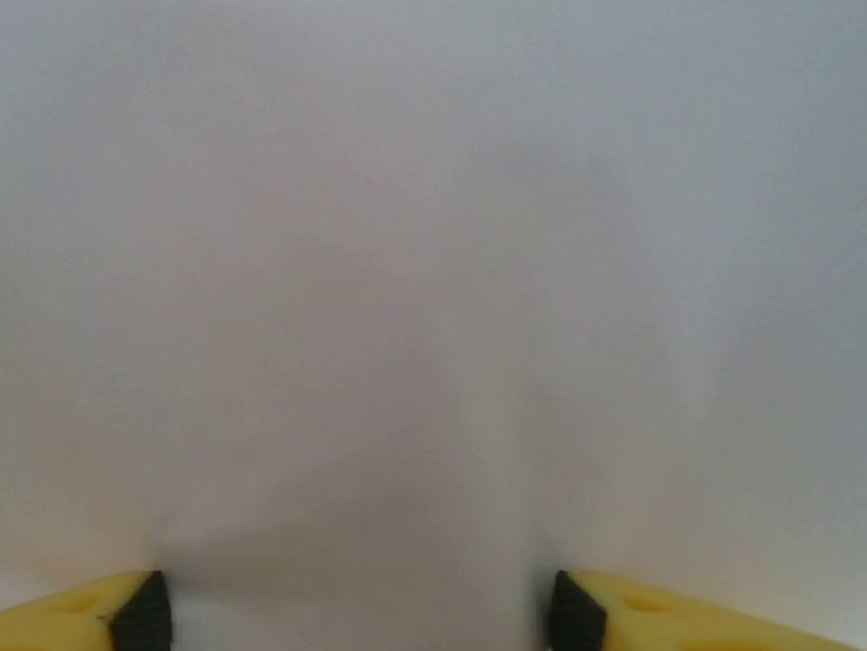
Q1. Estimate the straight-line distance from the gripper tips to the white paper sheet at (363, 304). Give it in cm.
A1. 4.4 centimeters.

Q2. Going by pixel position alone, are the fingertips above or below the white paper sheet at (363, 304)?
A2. Below.

